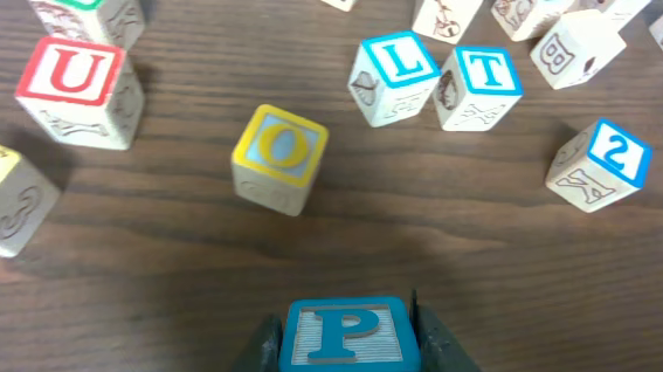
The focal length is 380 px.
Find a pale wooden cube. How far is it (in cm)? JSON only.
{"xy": [80, 94], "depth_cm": 13.8}
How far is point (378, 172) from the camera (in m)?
0.185
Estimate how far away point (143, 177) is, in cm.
16.3
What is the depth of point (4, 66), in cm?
17.0
